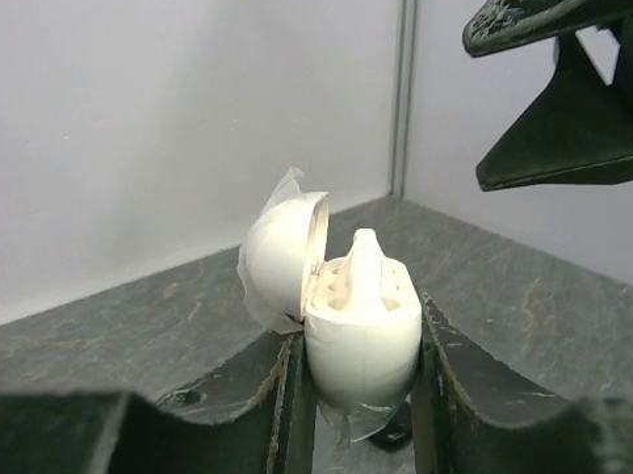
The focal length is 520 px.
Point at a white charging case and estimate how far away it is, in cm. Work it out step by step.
Location: (355, 303)
Endpoints: (258, 218), (410, 384)
Span in the image = sqrt((410 - 258)^2 + (384 - 218)^2) = 225 px
Real span ≈ 4.7 cm
Depth = focal length * real span / span in the image = 520 * 4.7 / 225 = 10.9 cm
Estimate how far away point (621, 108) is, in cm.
24.6
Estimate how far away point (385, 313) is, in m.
0.10
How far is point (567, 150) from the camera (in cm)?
23.7
